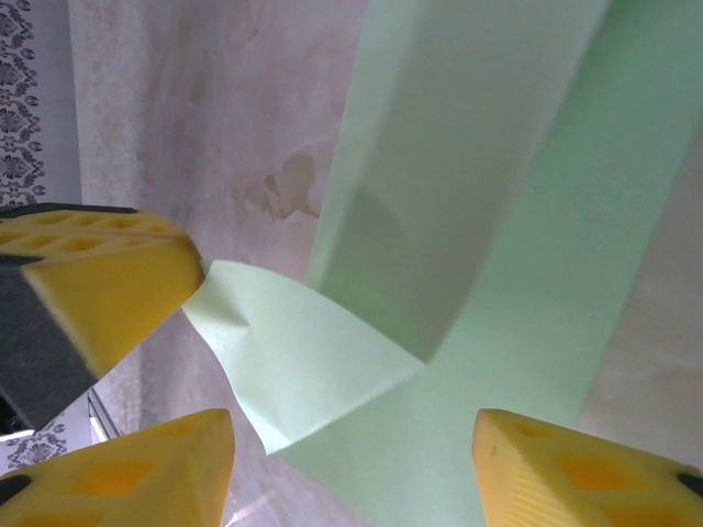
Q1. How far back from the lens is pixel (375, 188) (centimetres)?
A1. 14.5 centimetres

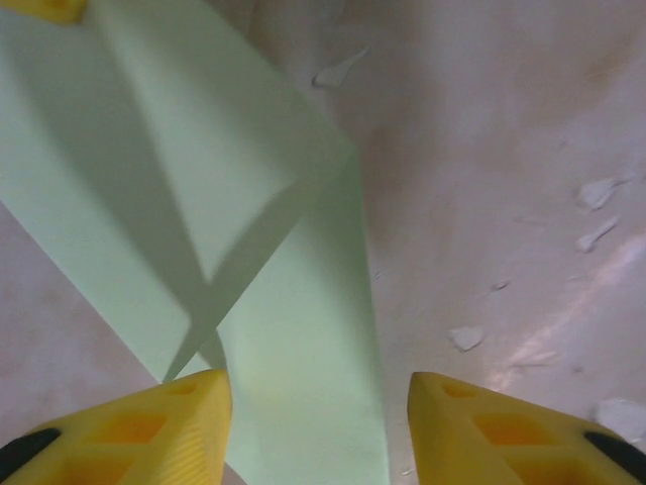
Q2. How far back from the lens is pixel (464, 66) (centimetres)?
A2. 10.0 centimetres

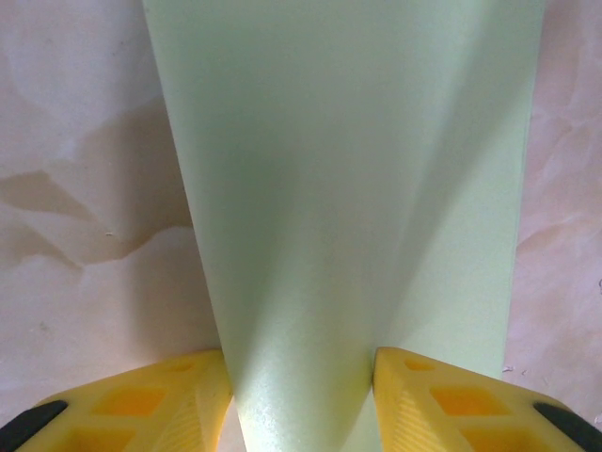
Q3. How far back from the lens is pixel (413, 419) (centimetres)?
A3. 6.5 centimetres

